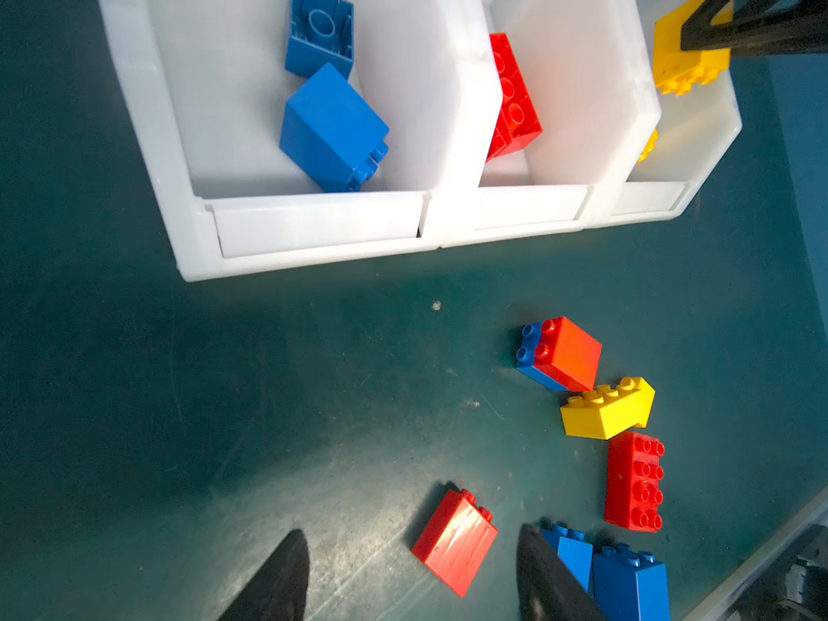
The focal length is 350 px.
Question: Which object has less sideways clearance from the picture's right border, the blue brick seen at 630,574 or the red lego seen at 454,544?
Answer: The blue brick.

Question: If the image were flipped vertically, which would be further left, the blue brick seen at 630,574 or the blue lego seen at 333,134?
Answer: The blue lego.

